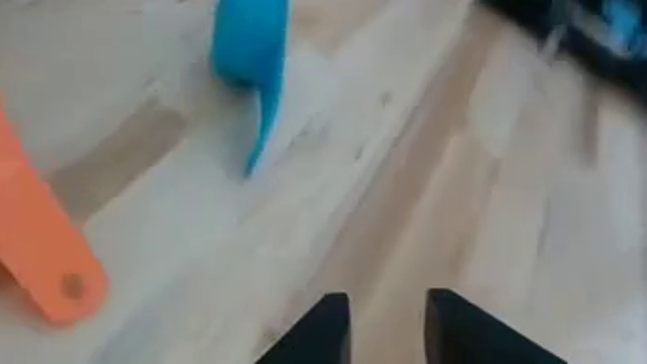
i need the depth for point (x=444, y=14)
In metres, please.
about 0.632 metres
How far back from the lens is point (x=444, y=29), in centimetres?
about 60.3 centimetres
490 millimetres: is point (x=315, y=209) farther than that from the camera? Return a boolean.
false
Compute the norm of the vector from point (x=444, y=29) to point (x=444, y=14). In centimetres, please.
about 3.7 centimetres
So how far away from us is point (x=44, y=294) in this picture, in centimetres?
about 23.3 centimetres
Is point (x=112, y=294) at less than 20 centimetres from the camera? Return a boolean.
false
